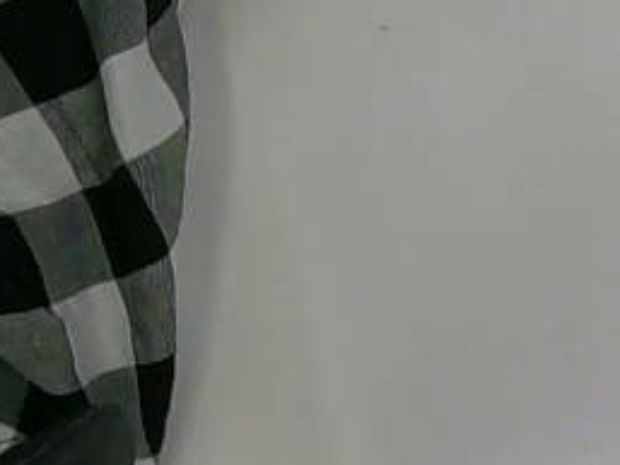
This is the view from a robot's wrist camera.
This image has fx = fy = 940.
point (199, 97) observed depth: 493 millimeters.
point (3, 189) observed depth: 387 millimeters.
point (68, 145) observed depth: 398 millimeters.
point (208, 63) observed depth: 499 millimeters.
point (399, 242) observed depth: 461 millimeters.
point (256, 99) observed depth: 490 millimeters.
